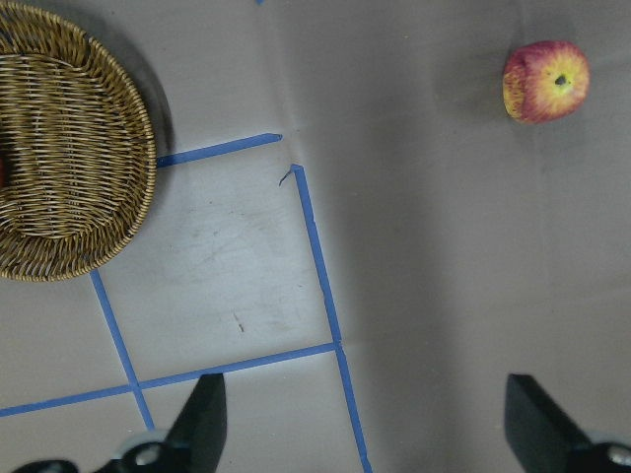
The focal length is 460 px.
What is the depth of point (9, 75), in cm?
41.8
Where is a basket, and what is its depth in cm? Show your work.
Location: (90, 148)
Edges: (78, 27), (78, 275)
Size in the image = 275 − 27 = 248 px
True size ≈ 22.2 cm
Distance = focal length × true size ÷ size in the image = 460 × 22.2 ÷ 248 = 41.2 cm
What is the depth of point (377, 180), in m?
0.458
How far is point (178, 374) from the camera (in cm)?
50.5
